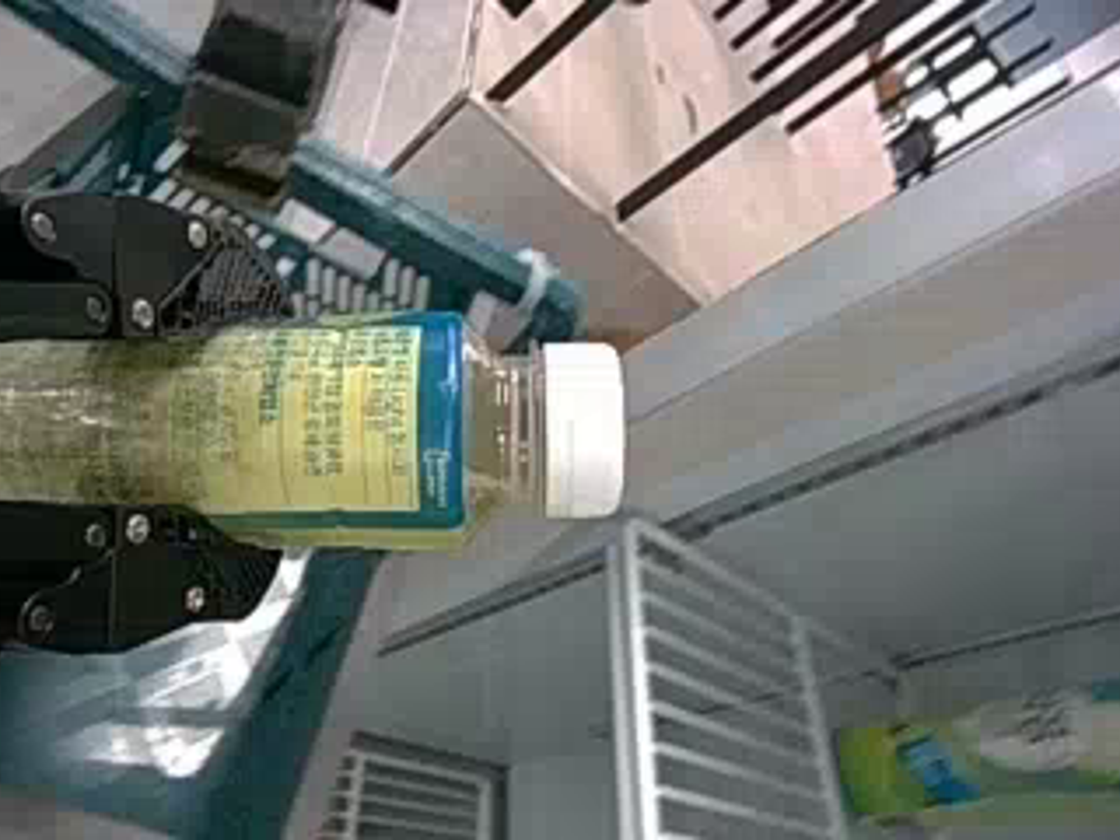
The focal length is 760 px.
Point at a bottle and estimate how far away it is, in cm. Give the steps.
Location: (344, 428)
Endpoints: (259, 327), (259, 544)
Size in the image = 544 − 327 = 217 px
Real size ≈ 4.6 cm
Distance = focal length × real size ÷ size in the image = 760 × 4.6 ÷ 217 = 16.1 cm
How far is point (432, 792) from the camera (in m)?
0.778
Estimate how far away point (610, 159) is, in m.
1.299
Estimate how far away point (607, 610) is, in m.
0.479
